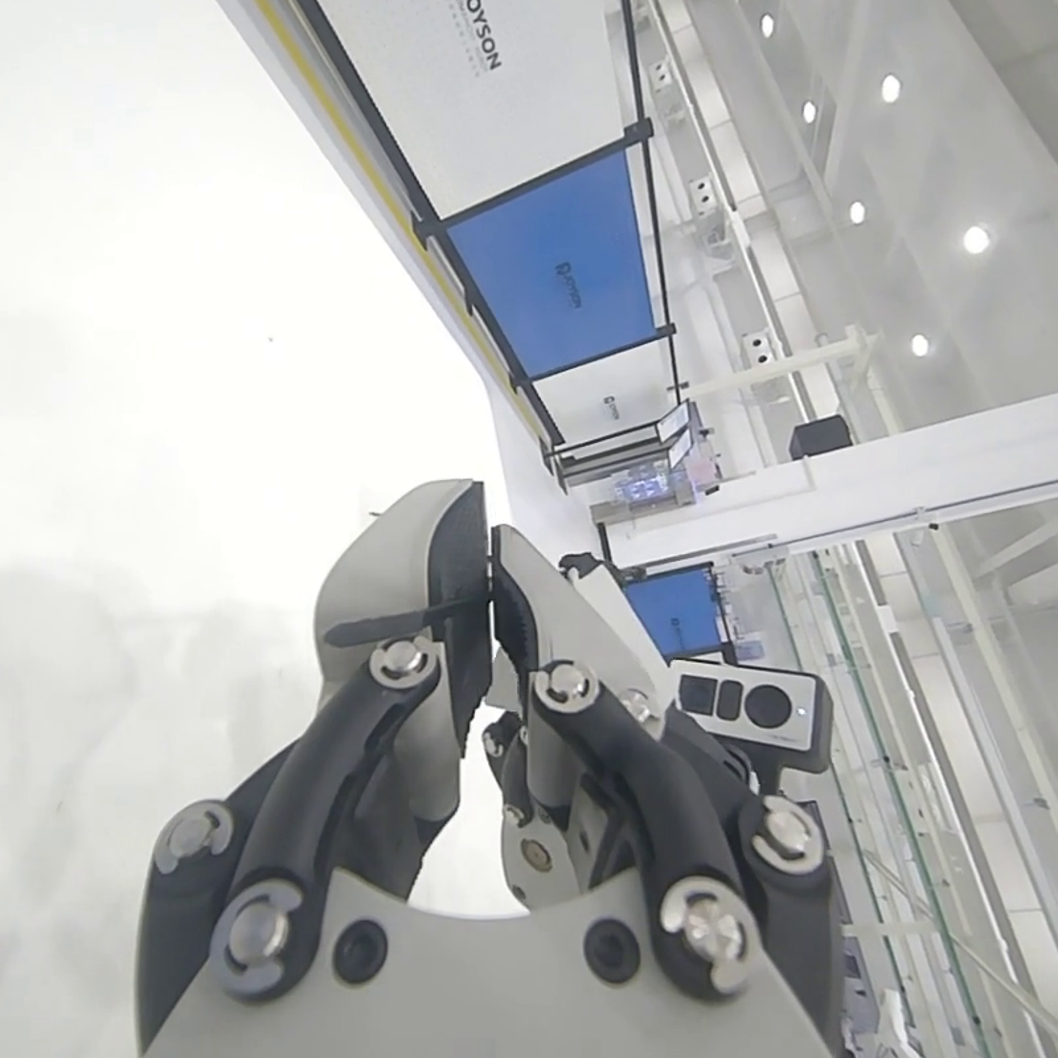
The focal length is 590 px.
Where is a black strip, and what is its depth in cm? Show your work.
Position in the image: (639, 131)
Endpoints: (452, 226), (651, 125)
Apparent size = √((651 − 452)² + (226 − 125)²) = 223 px
Actual size ≈ 88.6 cm
Depth = focal length × actual size / apparent size = 590 × 88.6 / 223 = 234.4 cm
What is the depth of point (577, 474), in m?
4.074
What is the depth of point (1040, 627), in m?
4.064
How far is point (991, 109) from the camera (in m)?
3.517
